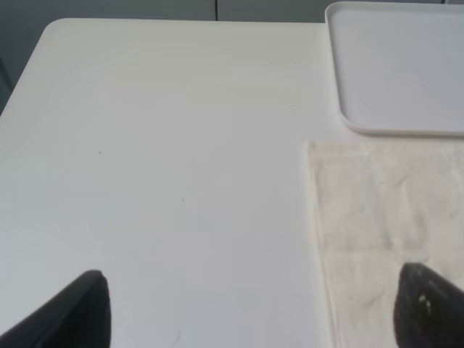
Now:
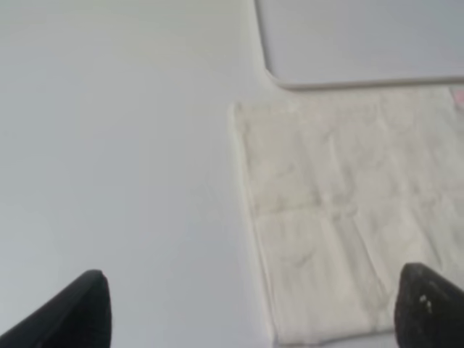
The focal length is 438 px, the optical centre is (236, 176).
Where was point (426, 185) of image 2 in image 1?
out of view
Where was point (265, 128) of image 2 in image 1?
[337, 169]
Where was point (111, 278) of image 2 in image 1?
[182, 294]
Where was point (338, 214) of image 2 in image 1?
[409, 259]
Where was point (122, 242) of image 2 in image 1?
[194, 262]
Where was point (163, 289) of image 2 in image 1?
[230, 312]
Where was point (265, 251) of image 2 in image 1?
[333, 288]
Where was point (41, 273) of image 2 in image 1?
[120, 282]
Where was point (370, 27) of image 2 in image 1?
[446, 82]
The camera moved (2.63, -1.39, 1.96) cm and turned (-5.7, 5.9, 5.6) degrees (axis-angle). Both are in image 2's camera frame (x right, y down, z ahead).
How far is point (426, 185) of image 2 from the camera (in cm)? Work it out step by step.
Match in image 1: out of view, so can't triangulate
Estimated depth ≈ 43.7 cm
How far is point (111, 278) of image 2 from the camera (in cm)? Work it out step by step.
Match in image 1: (182, 294)
Lens distortion: small
Corrected for the turn = (182, 294) rotated by (5.7, -5.9, -5.6) degrees = (147, 257)
Shift in x = 147 − 111 = 36 px
Pixels from centre = 147 − 236 = -89 px
Depth = (focal length × move right − pixels from centre × move ahead) ÷ shift = (438 × 2.63 − (-89) × 1.96) ÷ 36 = (1151.94 − (-174.44)) ÷ 36 = 1326.38 ÷ 36 = 36.8 cm
